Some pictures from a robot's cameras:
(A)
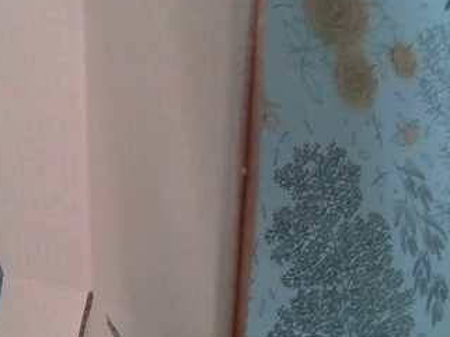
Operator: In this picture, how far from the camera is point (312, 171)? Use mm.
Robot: It's roughly 313 millimetres from the lens.
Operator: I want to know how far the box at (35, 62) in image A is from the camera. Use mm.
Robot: Somewhere near 175 millimetres.
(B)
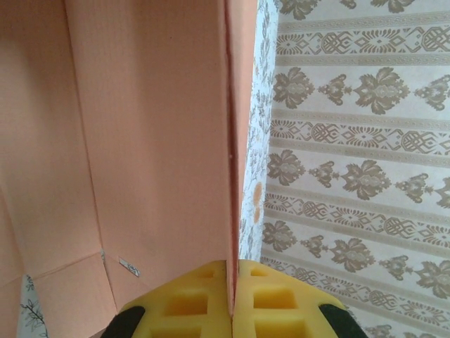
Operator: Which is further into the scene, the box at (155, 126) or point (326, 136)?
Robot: It's point (326, 136).
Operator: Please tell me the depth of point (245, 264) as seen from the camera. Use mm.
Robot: Its depth is about 84 millimetres.
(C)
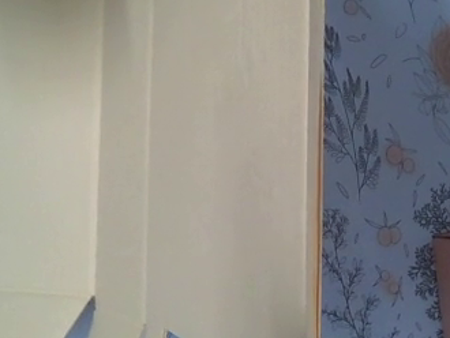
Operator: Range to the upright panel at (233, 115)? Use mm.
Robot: Roughly 126 millimetres.
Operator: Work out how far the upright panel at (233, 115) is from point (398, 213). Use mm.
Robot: I'd say 205 millimetres.
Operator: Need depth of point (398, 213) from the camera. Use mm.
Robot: Somewhere near 301 millimetres.
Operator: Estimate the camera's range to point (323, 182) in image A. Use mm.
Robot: It's roughly 316 millimetres from the lens.
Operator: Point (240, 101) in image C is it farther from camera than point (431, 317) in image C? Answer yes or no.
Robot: No
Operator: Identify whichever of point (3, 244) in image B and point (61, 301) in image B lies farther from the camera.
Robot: Probably point (61, 301) in image B.
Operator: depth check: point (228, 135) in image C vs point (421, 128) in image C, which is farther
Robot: Point (421, 128) in image C is the more distant one.
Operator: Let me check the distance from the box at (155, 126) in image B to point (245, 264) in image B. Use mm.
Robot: 78 millimetres
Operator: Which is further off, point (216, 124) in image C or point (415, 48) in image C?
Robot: Point (415, 48) in image C, it's more distant.
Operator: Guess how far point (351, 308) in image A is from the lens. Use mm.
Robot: Depth: 324 millimetres.
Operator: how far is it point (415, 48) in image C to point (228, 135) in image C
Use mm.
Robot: ~222 millimetres
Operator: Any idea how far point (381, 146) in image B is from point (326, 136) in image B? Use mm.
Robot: Estimated: 85 millimetres.
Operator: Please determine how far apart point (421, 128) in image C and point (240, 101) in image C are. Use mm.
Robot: Approximately 216 millimetres.
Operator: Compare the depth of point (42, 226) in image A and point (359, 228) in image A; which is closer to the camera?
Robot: Point (42, 226) in image A is nearer.
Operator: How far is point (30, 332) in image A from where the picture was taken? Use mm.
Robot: I'd say 189 millimetres.
